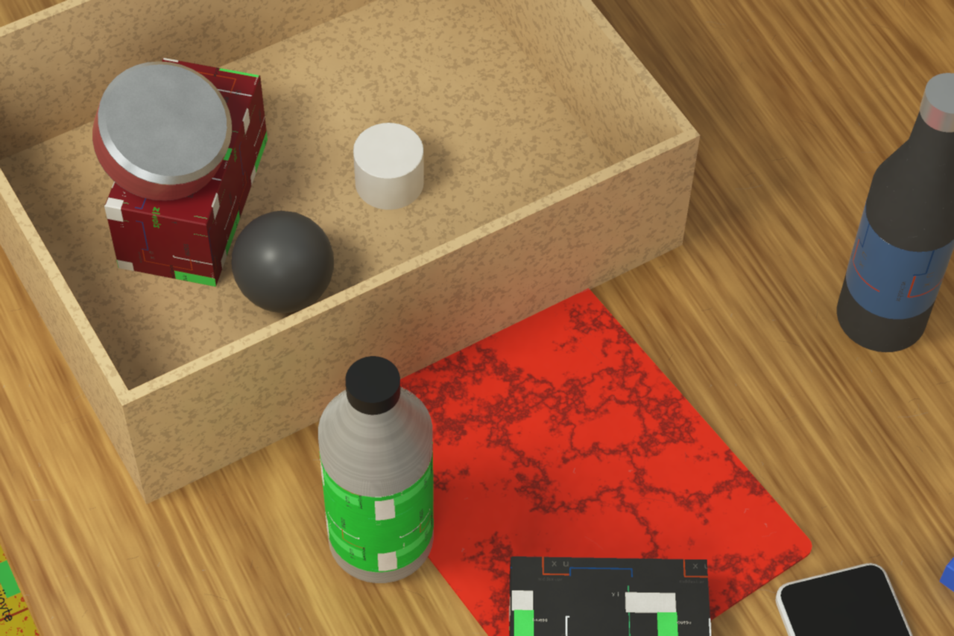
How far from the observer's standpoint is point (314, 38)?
152.9cm

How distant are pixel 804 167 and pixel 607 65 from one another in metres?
0.172

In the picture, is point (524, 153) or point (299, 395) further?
point (524, 153)

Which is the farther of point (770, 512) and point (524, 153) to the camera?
point (524, 153)

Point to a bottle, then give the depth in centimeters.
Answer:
(904,232), 128.3 centimeters

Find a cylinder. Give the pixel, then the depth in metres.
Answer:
(388, 166), 1.420 metres

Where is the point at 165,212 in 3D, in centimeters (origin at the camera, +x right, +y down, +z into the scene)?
(-19.9, -6.7, 135.4)

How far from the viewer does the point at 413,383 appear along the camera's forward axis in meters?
1.370

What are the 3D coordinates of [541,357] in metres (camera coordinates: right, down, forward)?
(0.042, 0.026, 1.382)

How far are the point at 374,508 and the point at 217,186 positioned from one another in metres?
0.271

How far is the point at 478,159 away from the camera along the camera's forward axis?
4.824ft

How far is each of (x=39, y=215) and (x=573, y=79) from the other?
377mm

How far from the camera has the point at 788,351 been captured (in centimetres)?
139.1

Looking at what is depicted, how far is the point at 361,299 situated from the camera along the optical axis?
4.171ft

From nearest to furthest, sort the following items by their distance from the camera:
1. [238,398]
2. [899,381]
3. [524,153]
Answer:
[238,398], [899,381], [524,153]

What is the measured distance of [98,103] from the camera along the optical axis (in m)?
1.474

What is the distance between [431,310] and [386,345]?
36 mm

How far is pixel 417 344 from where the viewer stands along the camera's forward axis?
1349 mm

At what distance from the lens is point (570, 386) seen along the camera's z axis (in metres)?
1.370
